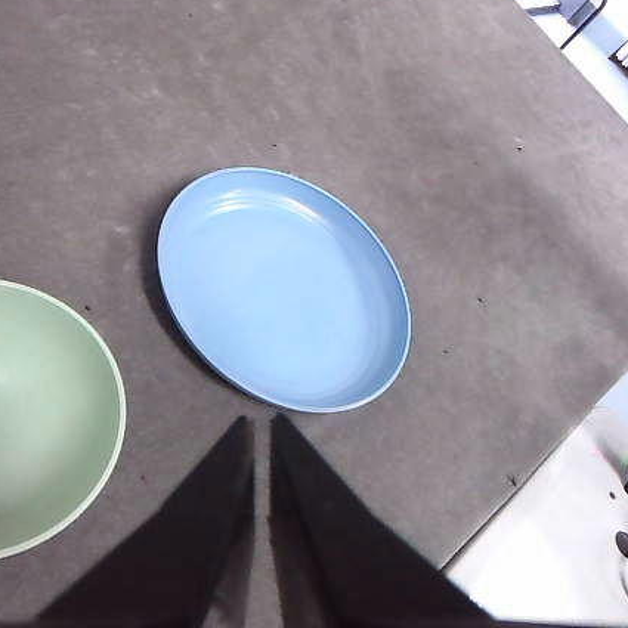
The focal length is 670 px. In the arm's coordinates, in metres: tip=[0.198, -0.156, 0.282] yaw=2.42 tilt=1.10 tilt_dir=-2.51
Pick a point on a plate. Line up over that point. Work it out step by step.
Plate: at (284, 288)
Going straight down, the gripper lands: below the image
Error right in the image ≈ 0.115 m
Error up in the image ≈ 0.251 m
Image right, in the arm's axes = (cos(yaw), sin(yaw)) = (cos(2.42), sin(2.42)) = (-0.751, 0.661)
Image up, in the arm's axes = (-sin(yaw), cos(yaw)) = (-0.661, -0.751)
Move = error right × image right + error up × image up = 0.115 × (-0.751, 0.661) + 0.251 × (-0.661, -0.751) = (-0.252, -0.112) m
Goal = tip + move = (0.198, -0.156) + (-0.252, -0.112) = (-0.054, -0.268) m
Length of the move = √((-0.252)² + (-0.112)²) = 0.276 m
Already lined up (within 0.02 m)? 0.276 ≥ 0.02, so no
